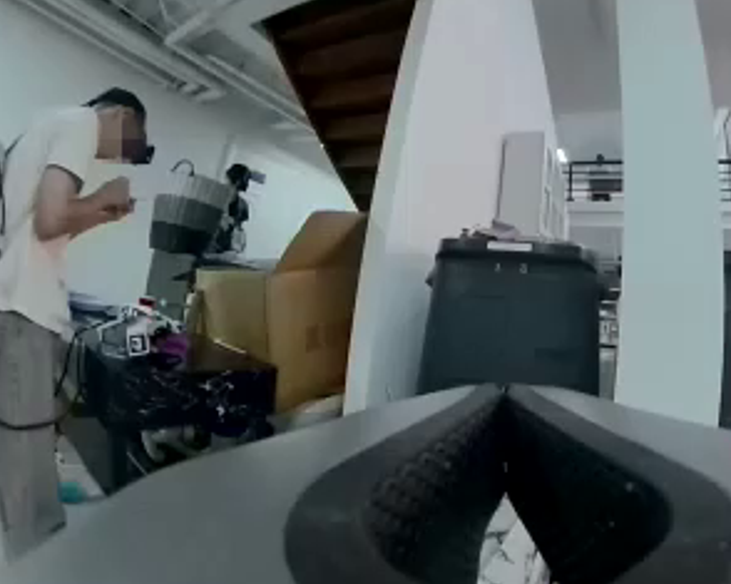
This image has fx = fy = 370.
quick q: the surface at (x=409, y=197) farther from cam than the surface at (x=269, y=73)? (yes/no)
No.
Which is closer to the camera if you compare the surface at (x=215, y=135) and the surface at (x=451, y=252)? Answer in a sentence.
Between the surface at (x=215, y=135) and the surface at (x=451, y=252), the one more in the foreground is the surface at (x=451, y=252).
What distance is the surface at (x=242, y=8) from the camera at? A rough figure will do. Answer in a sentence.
Measured from the camera, the surface at (x=242, y=8) is 7 ft away.
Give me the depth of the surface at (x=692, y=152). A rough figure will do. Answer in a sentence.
The distance between the camera and the surface at (x=692, y=152) comes out to 2 ft.
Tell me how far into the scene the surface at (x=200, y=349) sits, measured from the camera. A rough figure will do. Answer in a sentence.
From the lens, the surface at (x=200, y=349) is about 4 ft away.
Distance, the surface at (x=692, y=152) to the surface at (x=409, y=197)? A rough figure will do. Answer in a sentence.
From the surface at (x=692, y=152) to the surface at (x=409, y=197) it is 3 ft.
